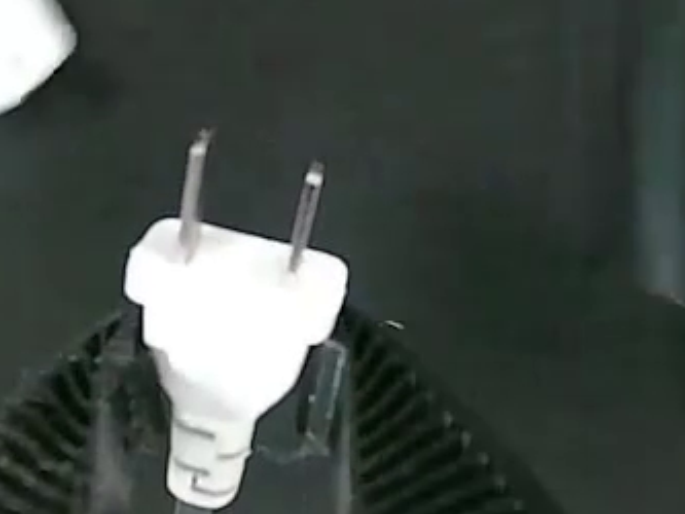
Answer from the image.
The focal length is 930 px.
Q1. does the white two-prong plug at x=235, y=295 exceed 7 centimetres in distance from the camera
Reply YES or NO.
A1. YES.

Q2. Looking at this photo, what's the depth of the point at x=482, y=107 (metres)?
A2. 0.176 metres.

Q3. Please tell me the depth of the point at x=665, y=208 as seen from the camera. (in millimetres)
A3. About 185 millimetres from the camera.

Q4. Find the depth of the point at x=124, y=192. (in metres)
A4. 0.193 metres, roughly.

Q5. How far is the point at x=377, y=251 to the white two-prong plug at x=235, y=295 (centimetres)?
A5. They're about 8.1 centimetres apart.

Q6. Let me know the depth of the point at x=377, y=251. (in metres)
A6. About 0.196 metres from the camera.

